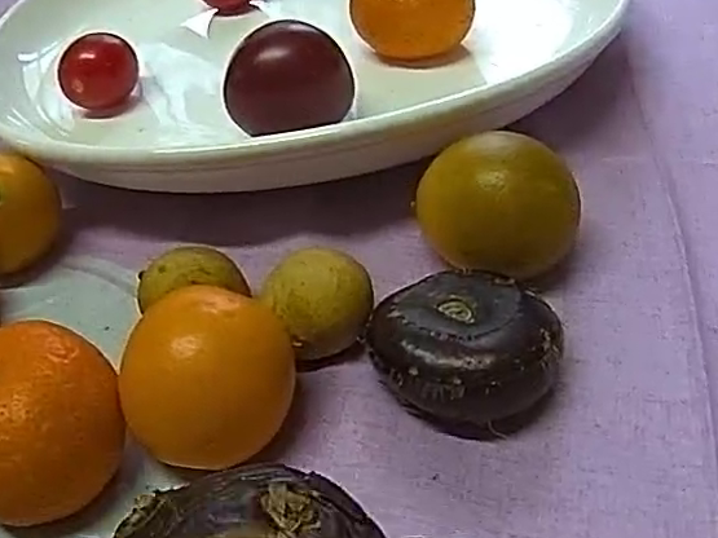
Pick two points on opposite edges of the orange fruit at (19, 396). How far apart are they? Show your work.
True size ≈ 4.3 cm
Edge pixels: (7, 326), (43, 522)
Size in pixels = √((43 − 7)² + (522 − 326)²) = 199 px
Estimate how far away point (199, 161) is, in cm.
20.1
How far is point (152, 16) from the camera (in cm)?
34.3
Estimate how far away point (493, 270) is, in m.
0.185
